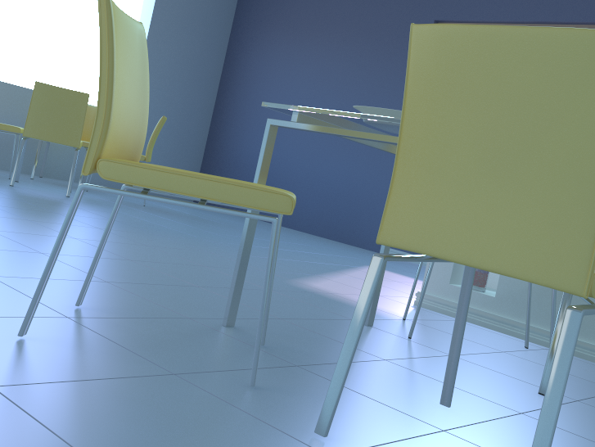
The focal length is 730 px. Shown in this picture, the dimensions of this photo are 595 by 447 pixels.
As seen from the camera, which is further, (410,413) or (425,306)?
(425,306)

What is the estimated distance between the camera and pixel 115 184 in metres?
6.90

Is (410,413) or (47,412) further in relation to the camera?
(410,413)

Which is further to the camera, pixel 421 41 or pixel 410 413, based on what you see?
pixel 410 413

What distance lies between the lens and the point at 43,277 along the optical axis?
1404 mm

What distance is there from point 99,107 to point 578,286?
92 centimetres

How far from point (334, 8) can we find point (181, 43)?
1.58 metres

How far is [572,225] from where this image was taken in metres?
1.03

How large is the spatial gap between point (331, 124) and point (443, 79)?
80 cm

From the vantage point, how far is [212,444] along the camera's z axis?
3.56 feet

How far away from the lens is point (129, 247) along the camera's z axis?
3033mm

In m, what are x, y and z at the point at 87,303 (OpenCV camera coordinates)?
(-0.52, 0.20, 1.84)

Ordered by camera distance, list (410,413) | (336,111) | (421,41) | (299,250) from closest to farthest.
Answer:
(421,41), (410,413), (336,111), (299,250)

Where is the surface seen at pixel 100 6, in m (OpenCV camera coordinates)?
(-0.38, -0.42, 1.39)

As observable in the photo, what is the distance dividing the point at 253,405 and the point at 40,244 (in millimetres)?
1567

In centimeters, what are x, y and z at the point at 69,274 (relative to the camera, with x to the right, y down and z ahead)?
(-67, 15, 216)

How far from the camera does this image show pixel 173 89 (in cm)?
715

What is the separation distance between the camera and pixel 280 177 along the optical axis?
22.4ft

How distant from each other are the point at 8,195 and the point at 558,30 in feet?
12.1

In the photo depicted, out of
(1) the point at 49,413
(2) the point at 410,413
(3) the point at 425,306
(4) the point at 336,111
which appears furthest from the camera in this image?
(3) the point at 425,306

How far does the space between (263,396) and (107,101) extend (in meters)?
0.63

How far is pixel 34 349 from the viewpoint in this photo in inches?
53.8

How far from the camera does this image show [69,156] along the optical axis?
6.50 meters
